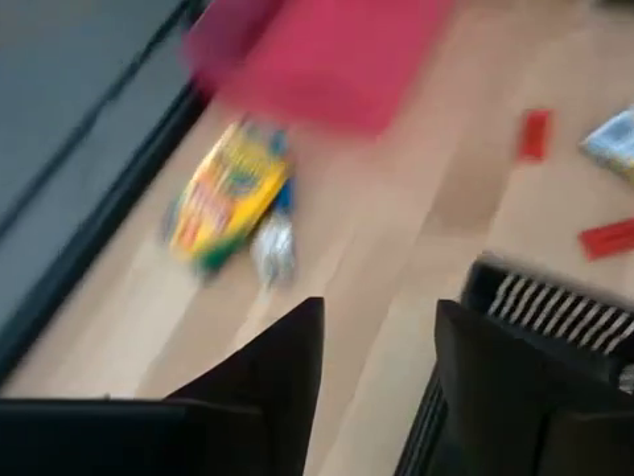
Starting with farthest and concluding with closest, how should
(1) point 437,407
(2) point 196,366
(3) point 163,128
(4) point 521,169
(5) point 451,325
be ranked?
1. (3) point 163,128
2. (4) point 521,169
3. (2) point 196,366
4. (1) point 437,407
5. (5) point 451,325

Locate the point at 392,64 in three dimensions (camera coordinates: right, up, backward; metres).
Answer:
(0.074, 0.168, -0.410)

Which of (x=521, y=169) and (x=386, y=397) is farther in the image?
(x=521, y=169)

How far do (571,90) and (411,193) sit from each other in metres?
0.17

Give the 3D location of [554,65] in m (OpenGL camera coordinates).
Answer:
(0.218, 0.158, -0.380)

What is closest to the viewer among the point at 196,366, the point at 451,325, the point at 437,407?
the point at 451,325

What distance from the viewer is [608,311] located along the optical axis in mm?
228

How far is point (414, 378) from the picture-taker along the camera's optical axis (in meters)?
0.28

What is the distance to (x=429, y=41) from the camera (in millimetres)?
424

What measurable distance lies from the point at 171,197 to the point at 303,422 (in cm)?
34.2

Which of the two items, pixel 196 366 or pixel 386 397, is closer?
pixel 386 397

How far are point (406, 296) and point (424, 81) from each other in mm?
217

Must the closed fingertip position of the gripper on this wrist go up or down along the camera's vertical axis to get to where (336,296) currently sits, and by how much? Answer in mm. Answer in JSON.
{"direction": "down", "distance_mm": 23}

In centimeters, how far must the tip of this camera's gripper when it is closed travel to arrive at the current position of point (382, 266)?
21.3

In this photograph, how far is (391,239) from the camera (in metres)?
0.33

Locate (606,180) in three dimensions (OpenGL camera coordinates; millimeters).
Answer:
(223, 44, -316)

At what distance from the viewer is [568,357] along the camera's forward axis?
0.859 ft

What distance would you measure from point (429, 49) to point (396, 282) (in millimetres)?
251

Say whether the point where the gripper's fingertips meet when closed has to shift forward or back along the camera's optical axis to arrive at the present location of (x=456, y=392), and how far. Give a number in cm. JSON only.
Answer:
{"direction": "back", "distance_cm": 2.1}

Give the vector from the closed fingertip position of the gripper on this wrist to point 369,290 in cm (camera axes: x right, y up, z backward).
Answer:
(2.3, -1.8, -20.3)

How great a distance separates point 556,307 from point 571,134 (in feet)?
0.57

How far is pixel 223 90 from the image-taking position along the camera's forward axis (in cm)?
42.2

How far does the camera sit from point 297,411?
0.243 feet

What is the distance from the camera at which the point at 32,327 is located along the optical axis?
342mm

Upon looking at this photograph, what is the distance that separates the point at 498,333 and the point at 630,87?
38.7 cm

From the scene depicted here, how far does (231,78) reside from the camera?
1.341 ft

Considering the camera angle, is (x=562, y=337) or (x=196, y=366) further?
(x=196, y=366)
